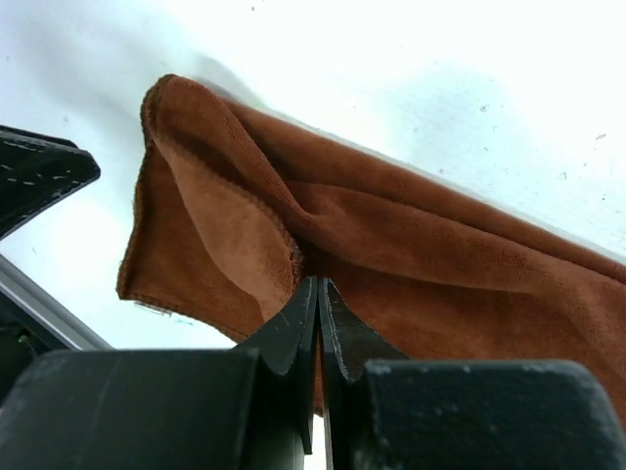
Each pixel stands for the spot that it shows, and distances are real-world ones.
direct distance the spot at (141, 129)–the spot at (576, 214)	24 centimetres
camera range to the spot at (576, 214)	16 centimetres
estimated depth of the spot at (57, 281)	33 centimetres
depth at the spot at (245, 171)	19 centimetres
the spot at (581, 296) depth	15 centimetres
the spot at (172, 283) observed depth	24 centimetres
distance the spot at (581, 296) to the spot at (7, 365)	42 centimetres
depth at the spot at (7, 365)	33 centimetres
